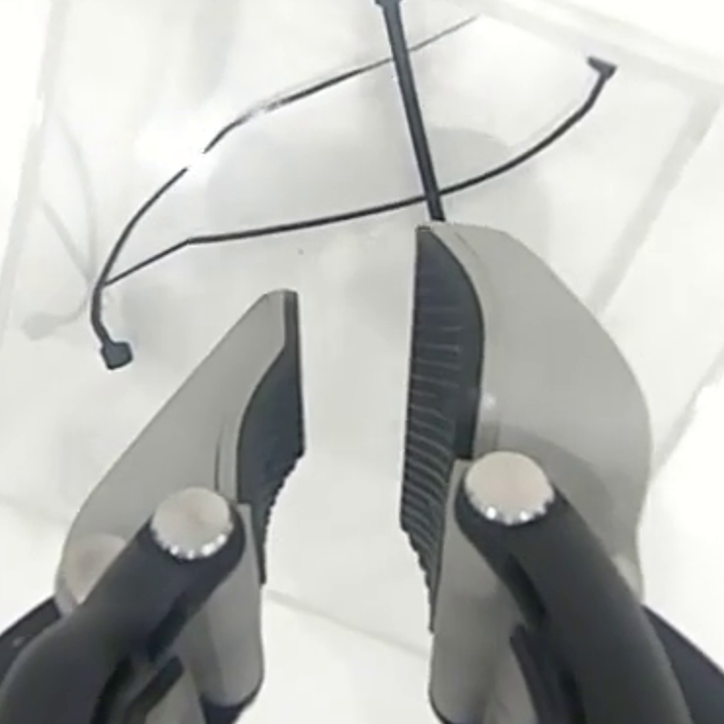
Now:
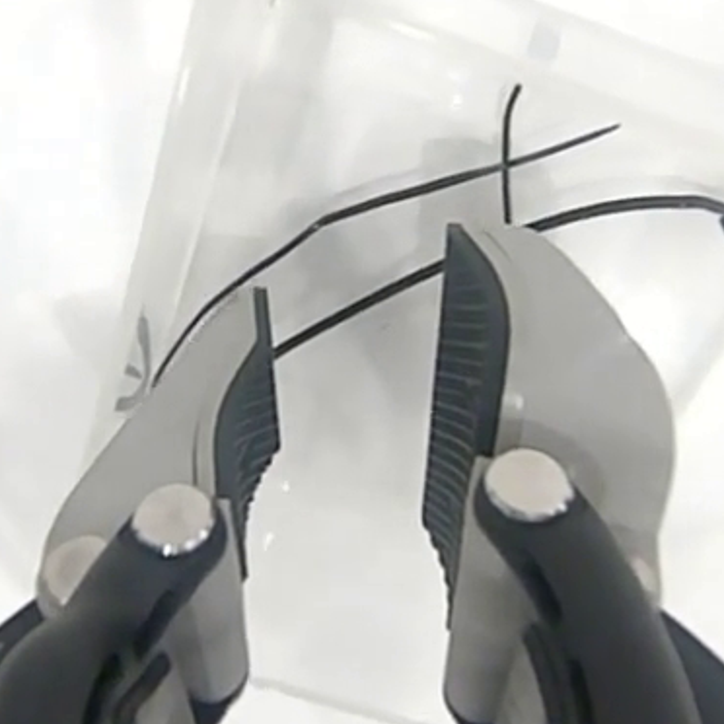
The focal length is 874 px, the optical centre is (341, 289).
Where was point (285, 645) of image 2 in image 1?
hidden
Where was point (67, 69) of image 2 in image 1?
out of view
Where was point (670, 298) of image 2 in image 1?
[566, 206]
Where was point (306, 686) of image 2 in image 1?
hidden
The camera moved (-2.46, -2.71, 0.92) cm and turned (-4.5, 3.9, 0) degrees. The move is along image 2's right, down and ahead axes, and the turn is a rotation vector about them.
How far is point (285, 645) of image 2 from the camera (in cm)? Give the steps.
In image 1: hidden, so can't triangulate
Depth: about 17.9 cm
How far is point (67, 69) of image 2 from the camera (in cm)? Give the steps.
In image 1: out of view, so can't triangulate
Depth: about 12.7 cm
